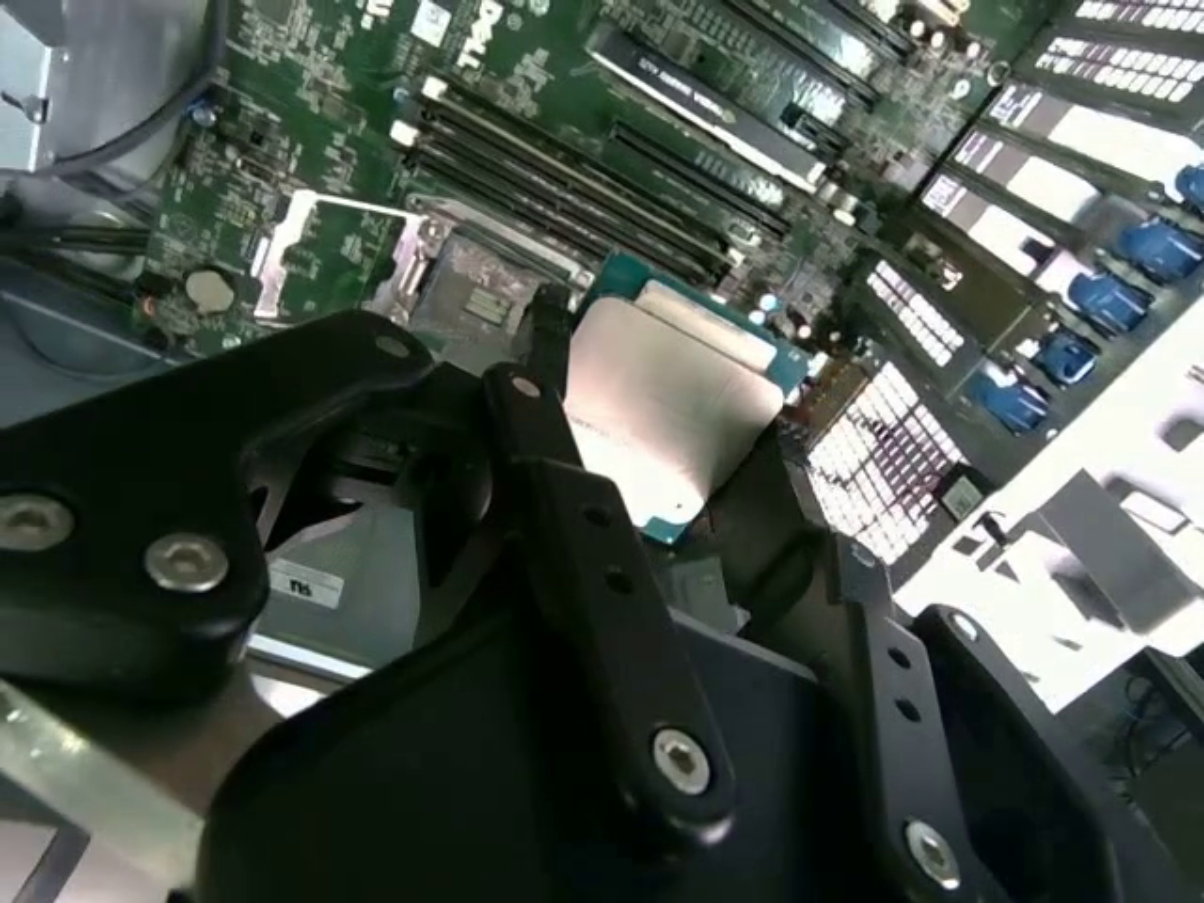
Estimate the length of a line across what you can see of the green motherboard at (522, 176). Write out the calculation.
Actual size ≈ 32.5 cm
Opposite edges: (168, 176), (924, 176)
Size in pixels = 924 − 168 = 756 px
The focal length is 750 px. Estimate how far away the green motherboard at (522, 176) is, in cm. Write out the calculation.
Distance from the camera = focal length × actual size / size in pixels = 750 × 32.5 / 756 = 32.2 cm
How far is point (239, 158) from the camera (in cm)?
30.2
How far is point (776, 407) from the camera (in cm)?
14.3
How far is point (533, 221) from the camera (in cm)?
32.7
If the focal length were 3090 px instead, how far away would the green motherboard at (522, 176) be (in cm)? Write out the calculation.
Distance from the camera = focal length × actual size / size in pixels = 3090 × 32.5 / 756 = 132.8 cm
